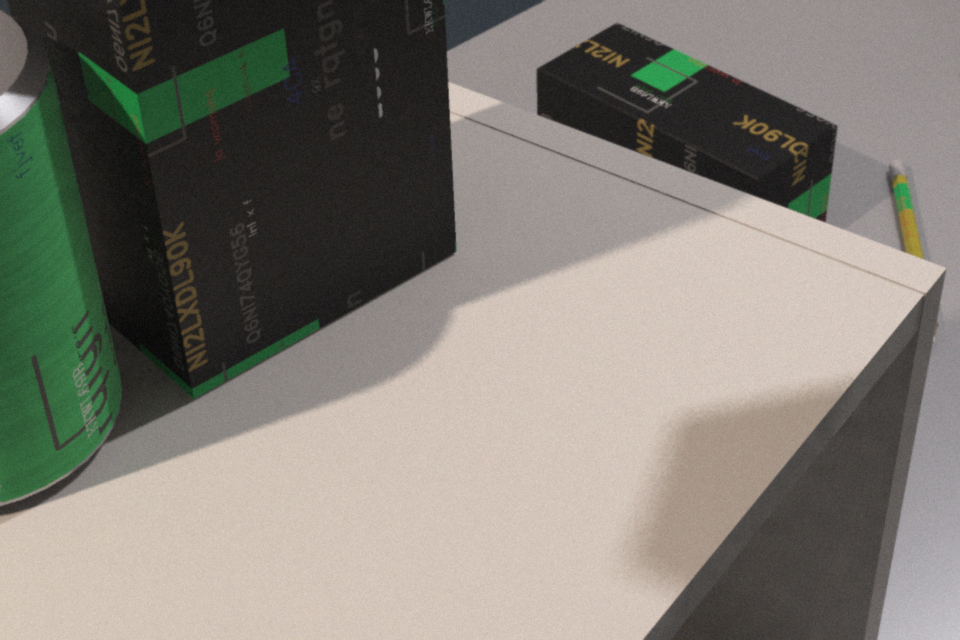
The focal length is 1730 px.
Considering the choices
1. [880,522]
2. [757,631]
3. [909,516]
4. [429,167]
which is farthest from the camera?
[909,516]

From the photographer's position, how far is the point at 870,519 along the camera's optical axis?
552 millimetres

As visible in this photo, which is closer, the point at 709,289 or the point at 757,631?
the point at 709,289

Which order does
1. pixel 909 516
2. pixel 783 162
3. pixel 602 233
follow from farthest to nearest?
pixel 783 162
pixel 909 516
pixel 602 233

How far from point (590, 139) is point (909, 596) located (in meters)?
0.242

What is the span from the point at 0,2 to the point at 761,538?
2325 mm

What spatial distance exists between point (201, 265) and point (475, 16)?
2.214m

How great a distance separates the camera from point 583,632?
1.312ft

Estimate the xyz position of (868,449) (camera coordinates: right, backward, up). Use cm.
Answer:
(12.0, -53.6, -4.0)

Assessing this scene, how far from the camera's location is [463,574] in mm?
414

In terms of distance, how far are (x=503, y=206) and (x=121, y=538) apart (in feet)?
0.536

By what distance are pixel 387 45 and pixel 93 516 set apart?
141 mm

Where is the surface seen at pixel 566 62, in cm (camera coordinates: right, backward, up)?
(4.3, -86.1, 12.8)

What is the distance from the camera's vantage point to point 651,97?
83.5cm

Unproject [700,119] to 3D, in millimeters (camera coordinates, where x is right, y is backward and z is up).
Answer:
(104, -819, 95)

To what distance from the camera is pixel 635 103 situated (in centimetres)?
83.1

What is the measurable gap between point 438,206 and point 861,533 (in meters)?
0.181

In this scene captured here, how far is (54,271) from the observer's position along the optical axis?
16.00 inches

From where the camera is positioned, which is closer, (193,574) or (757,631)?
(193,574)

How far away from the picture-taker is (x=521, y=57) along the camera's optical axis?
0.975 metres

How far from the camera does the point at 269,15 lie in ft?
1.364

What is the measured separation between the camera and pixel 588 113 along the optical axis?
847 mm

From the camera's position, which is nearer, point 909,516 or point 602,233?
point 602,233
